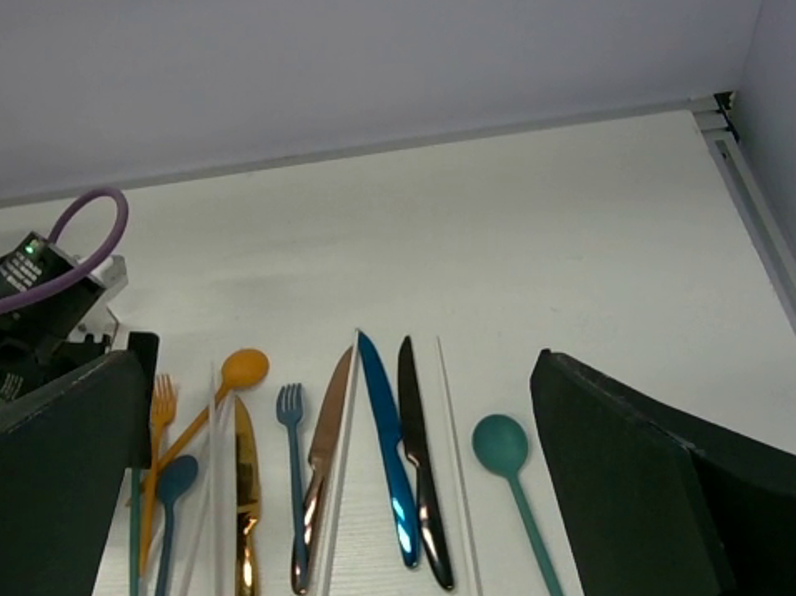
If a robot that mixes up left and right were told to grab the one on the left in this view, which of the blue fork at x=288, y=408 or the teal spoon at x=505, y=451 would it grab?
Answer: The teal spoon
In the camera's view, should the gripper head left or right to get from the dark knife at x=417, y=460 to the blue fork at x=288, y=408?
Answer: Left
